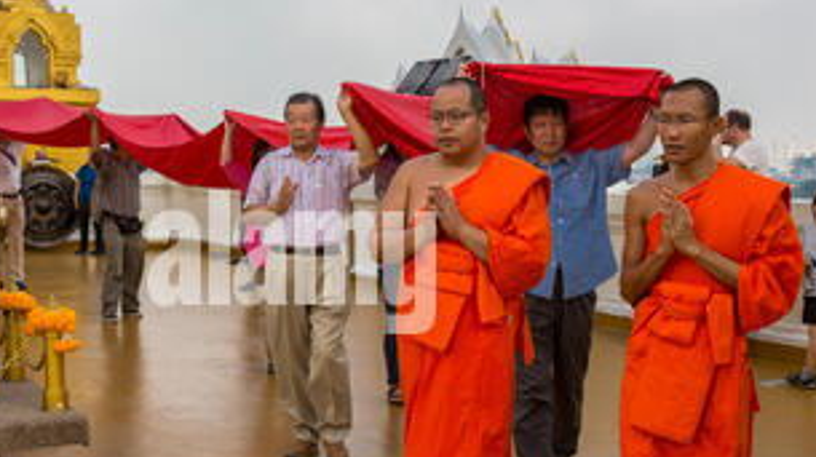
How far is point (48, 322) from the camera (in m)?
4.56
